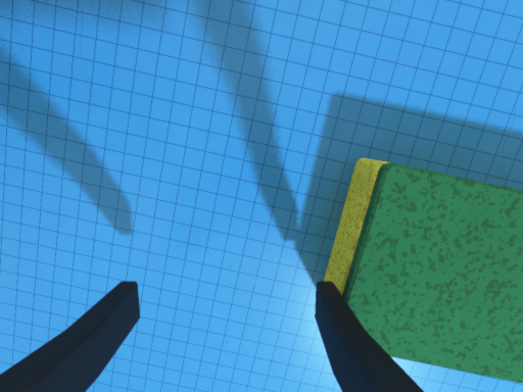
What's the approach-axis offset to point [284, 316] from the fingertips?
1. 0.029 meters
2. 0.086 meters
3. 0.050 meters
1.

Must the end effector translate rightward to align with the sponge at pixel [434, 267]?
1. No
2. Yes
2.

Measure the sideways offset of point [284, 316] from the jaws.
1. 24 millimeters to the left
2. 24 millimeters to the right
2.

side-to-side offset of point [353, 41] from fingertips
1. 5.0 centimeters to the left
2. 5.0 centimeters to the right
2.

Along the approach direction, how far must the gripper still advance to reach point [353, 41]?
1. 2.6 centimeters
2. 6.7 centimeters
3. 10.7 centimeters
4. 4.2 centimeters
1.

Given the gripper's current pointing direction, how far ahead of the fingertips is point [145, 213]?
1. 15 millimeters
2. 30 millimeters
2.

